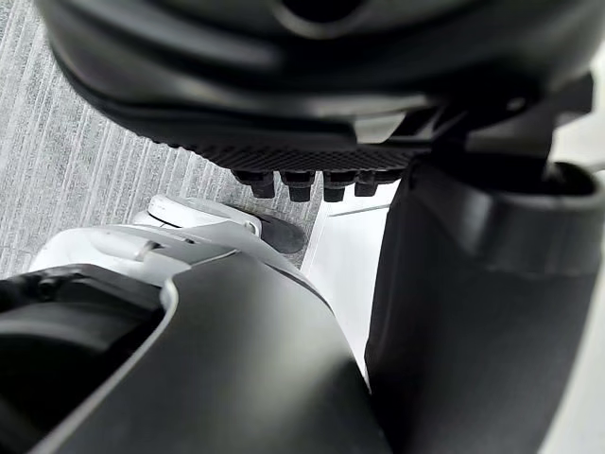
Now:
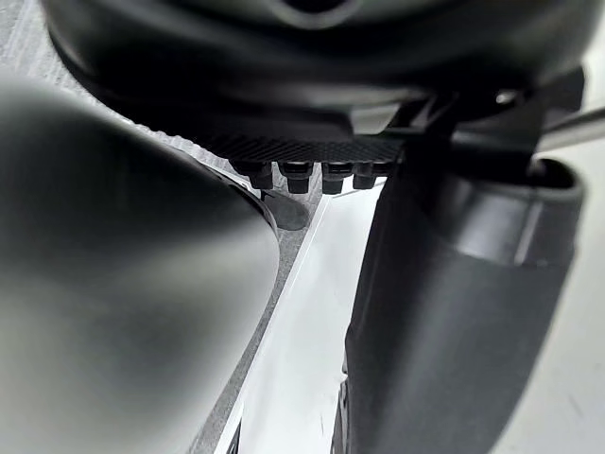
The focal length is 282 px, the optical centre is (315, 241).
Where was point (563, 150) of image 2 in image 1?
hidden
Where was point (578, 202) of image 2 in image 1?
on the gripper
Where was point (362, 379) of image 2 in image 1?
on the gripper
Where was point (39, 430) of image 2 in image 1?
out of view
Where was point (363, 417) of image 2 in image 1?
out of view
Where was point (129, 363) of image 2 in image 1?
out of view
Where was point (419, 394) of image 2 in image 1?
out of view
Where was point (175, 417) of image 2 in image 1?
out of view
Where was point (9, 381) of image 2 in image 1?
out of view
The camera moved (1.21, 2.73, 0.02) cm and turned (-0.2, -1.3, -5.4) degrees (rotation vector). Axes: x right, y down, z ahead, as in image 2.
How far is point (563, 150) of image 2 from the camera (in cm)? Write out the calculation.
Match in image 1: hidden, so can't triangulate
Depth by eye ~ 15.9 cm
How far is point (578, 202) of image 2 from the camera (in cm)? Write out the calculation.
Match in image 1: it moves with the camera, so can't triangulate
Depth by eye ~ 4.2 cm
